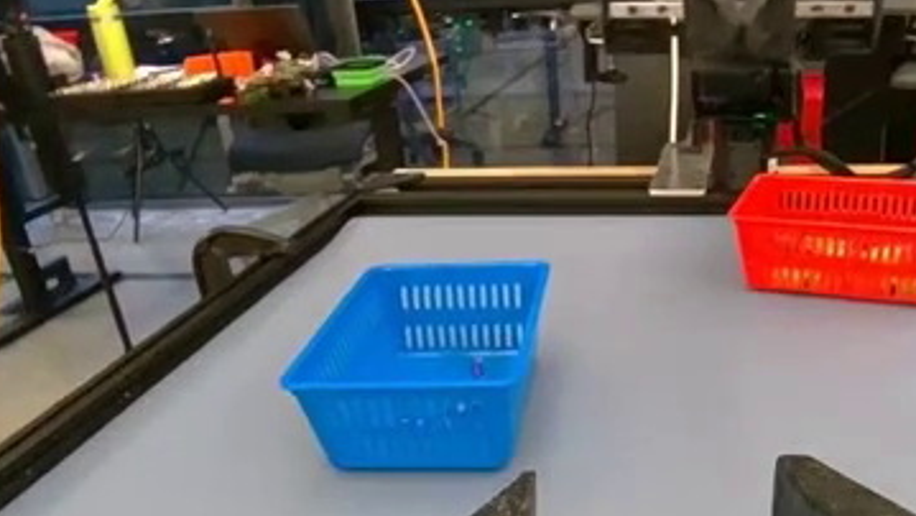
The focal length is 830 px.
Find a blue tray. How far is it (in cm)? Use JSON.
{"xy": [427, 318], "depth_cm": 51.1}
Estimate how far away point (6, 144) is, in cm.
222.5
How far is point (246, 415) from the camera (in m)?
0.47
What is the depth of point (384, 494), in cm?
39.3
